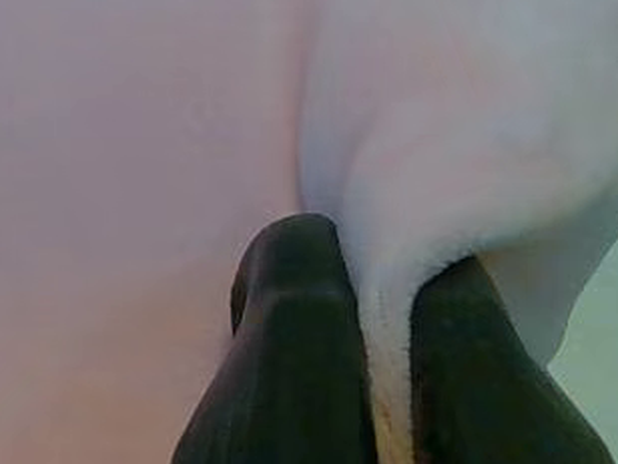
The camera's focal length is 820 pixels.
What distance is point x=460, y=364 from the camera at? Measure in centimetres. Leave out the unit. 6.6
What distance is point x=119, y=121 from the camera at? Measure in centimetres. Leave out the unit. 12.5
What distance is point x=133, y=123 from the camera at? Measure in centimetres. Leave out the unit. 12.4
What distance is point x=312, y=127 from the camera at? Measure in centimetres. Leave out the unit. 11.5
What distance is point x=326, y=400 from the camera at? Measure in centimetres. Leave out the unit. 6.2
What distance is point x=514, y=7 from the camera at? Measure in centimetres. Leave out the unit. 12.7
